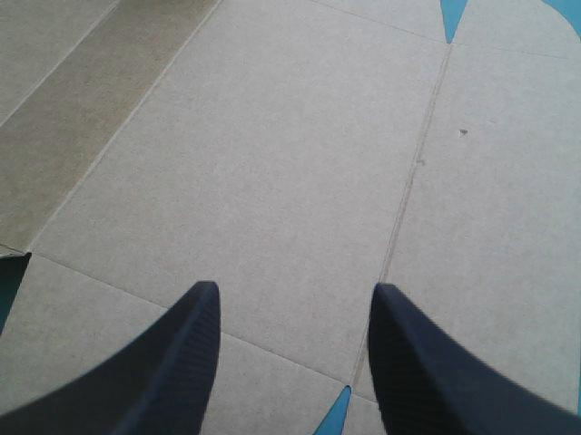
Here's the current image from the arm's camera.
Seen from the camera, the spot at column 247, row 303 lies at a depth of 238 millimetres.
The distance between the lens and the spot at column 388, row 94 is 324 millimetres.
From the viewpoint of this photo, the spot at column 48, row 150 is 289 millimetres away.
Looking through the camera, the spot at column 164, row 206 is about 268 millimetres away.
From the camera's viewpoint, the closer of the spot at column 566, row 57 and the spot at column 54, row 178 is the spot at column 54, row 178.
